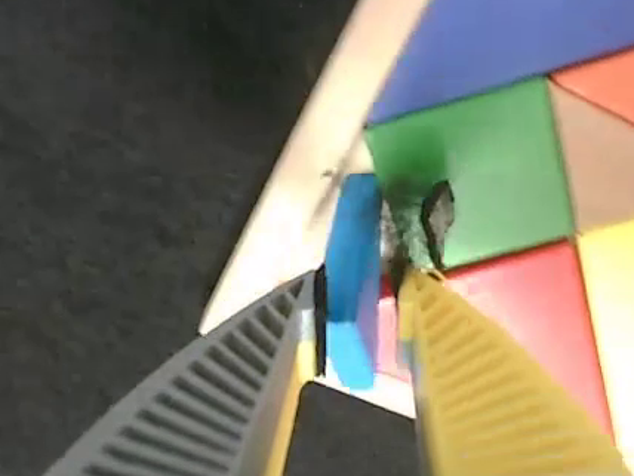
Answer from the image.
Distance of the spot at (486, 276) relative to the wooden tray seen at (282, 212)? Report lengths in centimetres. approx 4.5 cm
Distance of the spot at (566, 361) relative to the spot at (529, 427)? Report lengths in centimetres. approx 7.0 cm
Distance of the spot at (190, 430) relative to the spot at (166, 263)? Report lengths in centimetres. approx 6.9 cm
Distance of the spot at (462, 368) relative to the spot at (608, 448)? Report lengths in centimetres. approx 2.3 cm
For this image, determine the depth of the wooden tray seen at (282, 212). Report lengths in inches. Looks like 5.4 in.
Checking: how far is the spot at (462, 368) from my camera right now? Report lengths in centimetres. Close to 10.0 cm.
